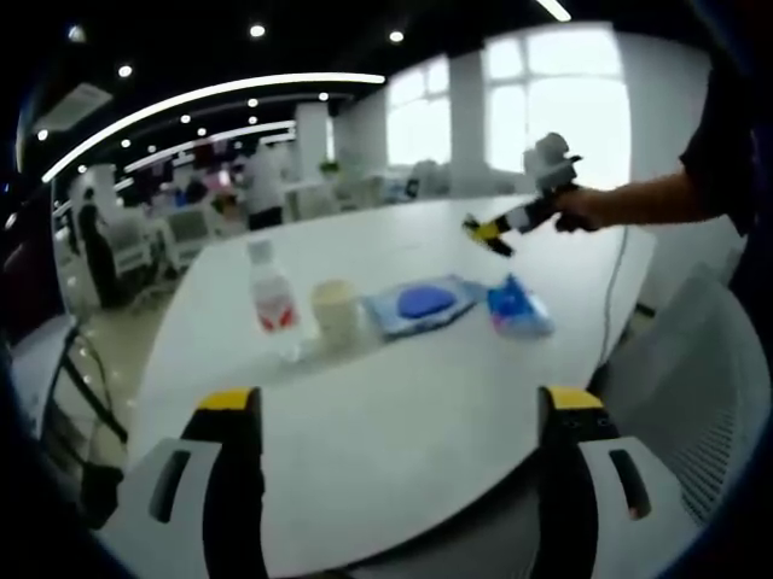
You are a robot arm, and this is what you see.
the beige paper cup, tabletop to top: 0.078 meters
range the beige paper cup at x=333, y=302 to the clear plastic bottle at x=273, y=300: 0.080 meters
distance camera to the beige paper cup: 0.328 meters
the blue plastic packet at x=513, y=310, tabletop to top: 0.030 meters
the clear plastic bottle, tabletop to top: 0.164 meters
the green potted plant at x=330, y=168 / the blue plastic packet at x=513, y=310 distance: 3.774 meters
